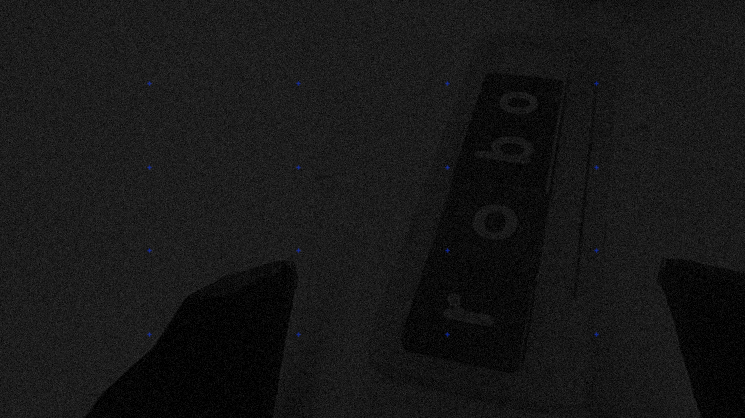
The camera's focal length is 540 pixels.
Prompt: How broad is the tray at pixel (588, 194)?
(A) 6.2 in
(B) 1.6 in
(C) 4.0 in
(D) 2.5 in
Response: (D)

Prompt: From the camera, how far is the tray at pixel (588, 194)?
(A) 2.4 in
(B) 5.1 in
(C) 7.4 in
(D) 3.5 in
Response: (C)

